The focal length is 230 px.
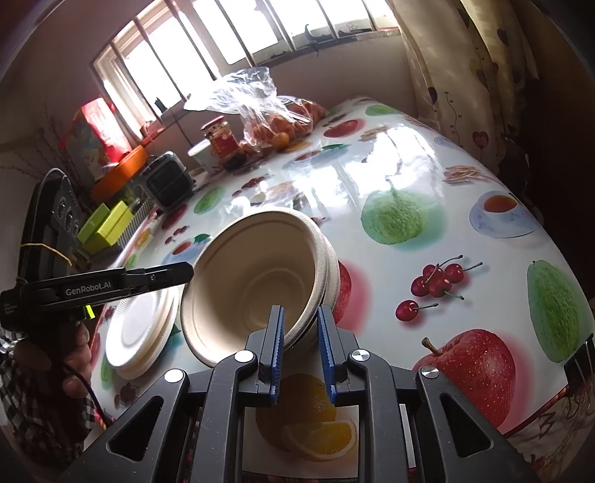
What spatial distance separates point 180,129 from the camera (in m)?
0.69

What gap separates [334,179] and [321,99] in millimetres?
480

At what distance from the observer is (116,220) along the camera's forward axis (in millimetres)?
580

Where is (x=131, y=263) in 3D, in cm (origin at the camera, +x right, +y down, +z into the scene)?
(-40.0, 2.6, 44.8)

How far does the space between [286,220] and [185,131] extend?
0.79 meters

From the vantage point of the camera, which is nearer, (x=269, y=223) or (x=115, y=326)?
(x=269, y=223)

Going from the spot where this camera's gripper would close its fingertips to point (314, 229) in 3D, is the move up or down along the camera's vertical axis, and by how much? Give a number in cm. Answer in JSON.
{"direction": "up", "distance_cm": 5.2}

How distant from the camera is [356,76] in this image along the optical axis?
1.796 feet

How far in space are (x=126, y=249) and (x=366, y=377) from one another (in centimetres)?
75.0

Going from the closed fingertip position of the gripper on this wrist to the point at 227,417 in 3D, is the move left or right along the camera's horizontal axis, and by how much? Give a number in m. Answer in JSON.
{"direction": "left", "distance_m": 0.020}

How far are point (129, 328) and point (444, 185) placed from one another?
477mm

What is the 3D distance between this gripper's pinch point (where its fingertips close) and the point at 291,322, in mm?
46

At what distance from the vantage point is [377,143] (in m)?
0.34

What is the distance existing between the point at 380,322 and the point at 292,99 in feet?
1.83

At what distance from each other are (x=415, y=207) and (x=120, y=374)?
17.04 inches

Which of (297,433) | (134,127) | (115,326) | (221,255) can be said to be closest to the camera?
(297,433)

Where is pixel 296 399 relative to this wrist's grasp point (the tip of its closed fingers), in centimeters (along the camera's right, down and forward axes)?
(-0.1, 7.4, 1.9)

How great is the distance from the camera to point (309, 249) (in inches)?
6.75

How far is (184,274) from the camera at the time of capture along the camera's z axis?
178 millimetres

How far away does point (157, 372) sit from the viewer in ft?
0.70

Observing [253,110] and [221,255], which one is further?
[253,110]

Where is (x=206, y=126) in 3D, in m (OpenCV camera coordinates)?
(-0.209, -0.292, 0.442)

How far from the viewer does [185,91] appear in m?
0.60

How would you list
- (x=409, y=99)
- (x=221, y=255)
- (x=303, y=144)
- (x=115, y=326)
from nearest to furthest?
(x=221, y=255) → (x=115, y=326) → (x=303, y=144) → (x=409, y=99)

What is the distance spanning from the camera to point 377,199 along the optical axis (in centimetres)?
25.4

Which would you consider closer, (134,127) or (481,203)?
(481,203)

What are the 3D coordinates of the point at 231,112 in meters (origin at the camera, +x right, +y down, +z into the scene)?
(-0.167, -0.361, 0.491)
